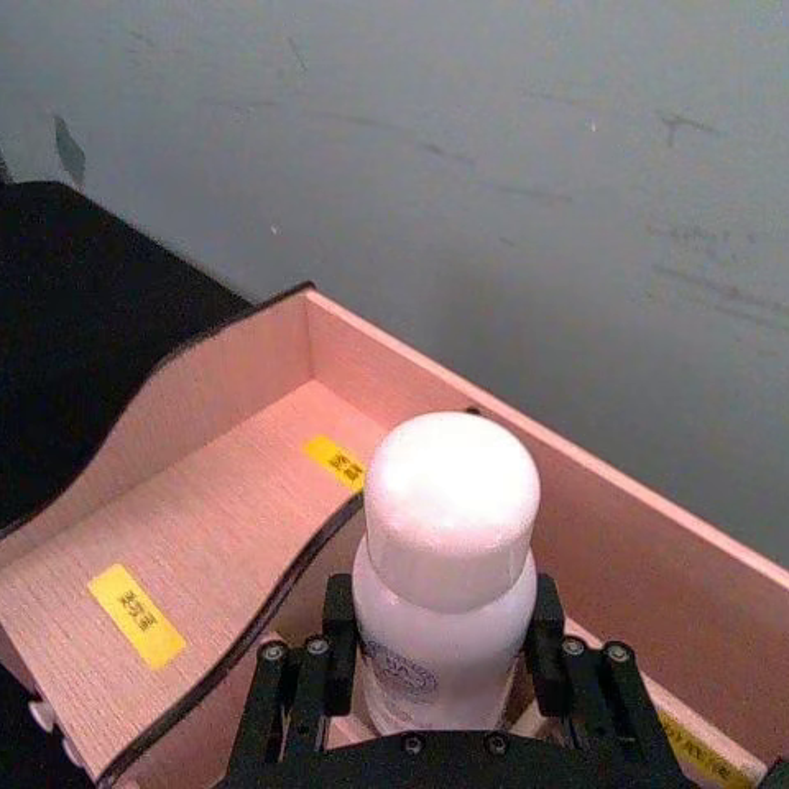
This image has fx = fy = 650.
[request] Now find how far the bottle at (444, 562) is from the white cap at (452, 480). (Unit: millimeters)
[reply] About 15 millimeters
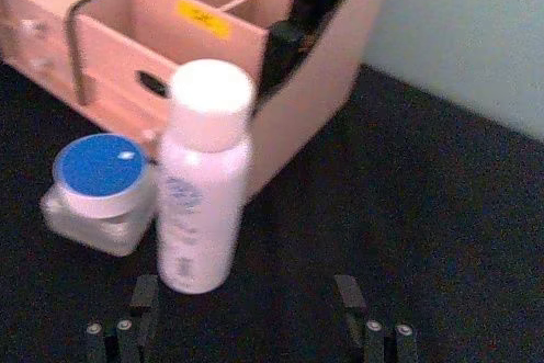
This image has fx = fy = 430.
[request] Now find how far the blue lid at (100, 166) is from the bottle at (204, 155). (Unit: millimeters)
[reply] About 100 millimeters
